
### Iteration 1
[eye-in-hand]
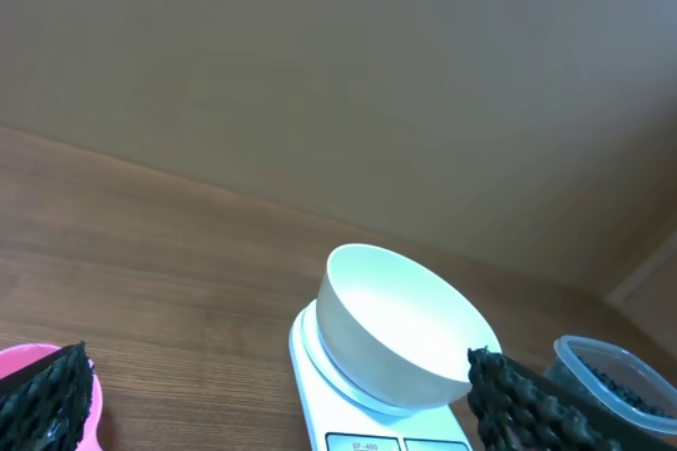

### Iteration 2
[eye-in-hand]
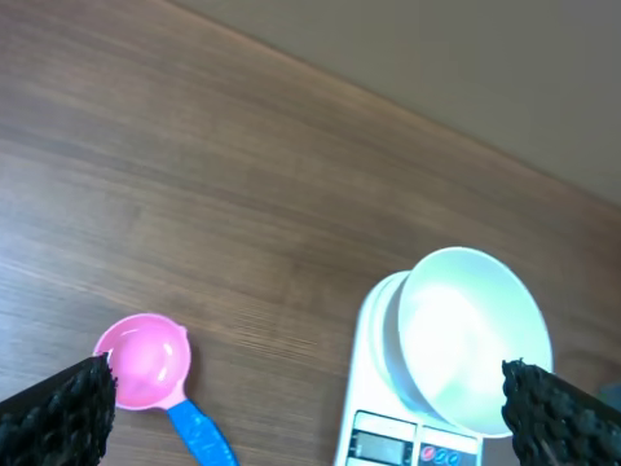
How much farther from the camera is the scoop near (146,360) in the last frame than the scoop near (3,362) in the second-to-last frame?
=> 124 millimeters
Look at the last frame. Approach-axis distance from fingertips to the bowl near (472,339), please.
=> approx. 275 millimeters
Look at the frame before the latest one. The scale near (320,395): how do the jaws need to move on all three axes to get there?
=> 26 millimeters to the right, 197 millimeters down, 166 millimeters forward
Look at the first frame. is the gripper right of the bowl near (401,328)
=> nope
